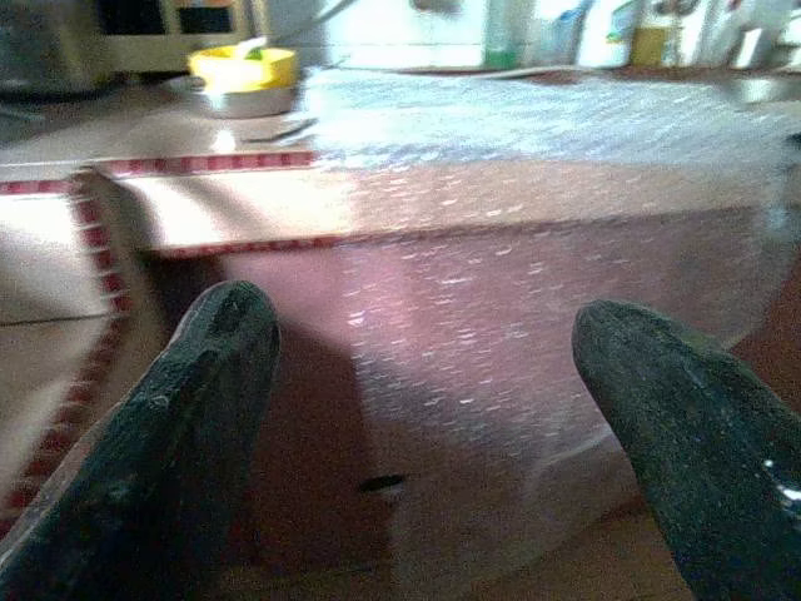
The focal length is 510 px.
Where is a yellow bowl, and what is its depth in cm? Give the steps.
Pixel: (227, 74)
Edge pixels: (189, 68), (294, 68)
Apparent size = 294 − 189 = 105 px
True size ≈ 10.8 cm
Depth = focal length × true size / apparent size = 510 × 10.8 / 105 = 52.5 cm
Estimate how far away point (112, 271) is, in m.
0.388
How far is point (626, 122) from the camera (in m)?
0.467
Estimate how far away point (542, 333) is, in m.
0.517
